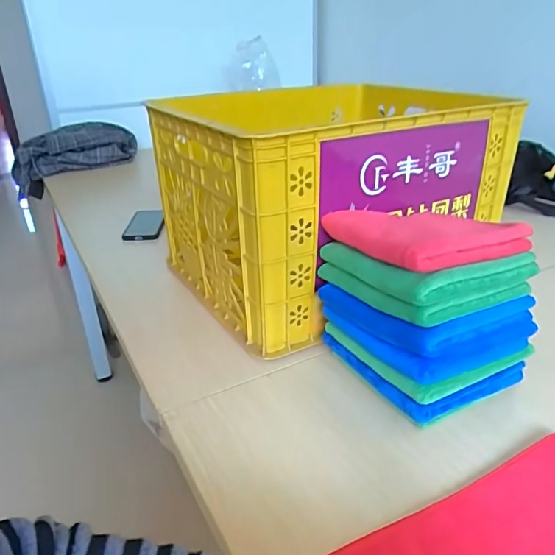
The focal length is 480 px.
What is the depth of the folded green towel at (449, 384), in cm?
55.7
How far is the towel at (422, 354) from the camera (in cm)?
55.6
